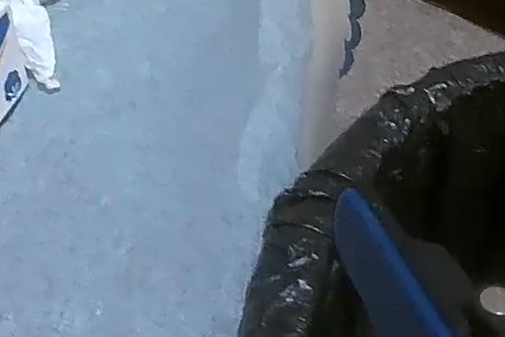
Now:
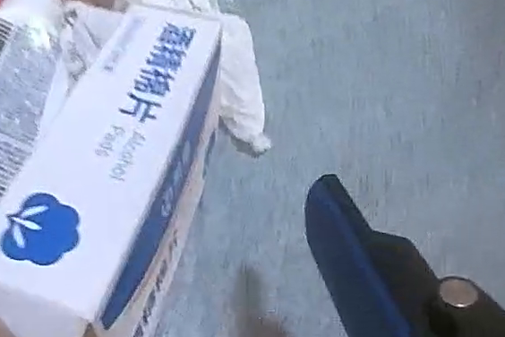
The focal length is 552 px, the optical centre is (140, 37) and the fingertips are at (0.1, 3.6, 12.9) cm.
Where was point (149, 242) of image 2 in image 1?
out of view
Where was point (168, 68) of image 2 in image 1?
out of view
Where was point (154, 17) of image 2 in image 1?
out of view
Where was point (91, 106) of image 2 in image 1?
out of view
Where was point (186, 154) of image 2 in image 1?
out of view
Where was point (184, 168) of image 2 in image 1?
out of view
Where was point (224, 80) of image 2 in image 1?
[26, 43]
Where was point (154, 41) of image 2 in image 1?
out of view
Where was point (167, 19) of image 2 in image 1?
out of view
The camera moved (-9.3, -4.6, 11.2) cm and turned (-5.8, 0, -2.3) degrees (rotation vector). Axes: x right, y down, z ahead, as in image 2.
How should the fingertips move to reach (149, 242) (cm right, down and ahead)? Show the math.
Same point in image 1: out of view, so can't triangulate
Estimated depth ~ 12.2 cm
Right of the camera ~ 0.2 cm
Down from the camera ~ 4.8 cm
Offset = (right, down, depth) - fingertips = (0.2, 4.8, 12.2) - (0.1, 3.6, 12.9) = (0.1, 1.2, -0.7) cm
If I closed now, would that point be between the fingertips? yes
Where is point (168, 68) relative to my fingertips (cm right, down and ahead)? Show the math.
Same point in image 1: out of view, so can't triangulate
Estimated depth ~ 15.0 cm
Right of the camera = (x - centre x) * depth / focal length = (168 - 140) * 15.0 / 552 = 0.8 cm
Down from the camera = (y - centre y) * depth / focal length = (68 - 37) * 15.0 / 552 = 0.8 cm
Offset = (right, down, depth) - fingertips = (0.8, 0.8, 15.0) - (0.1, 3.6, 12.9) = (0.7, -2.8, 2.1) cm
If I closed now, would that point be between the fingertips? no
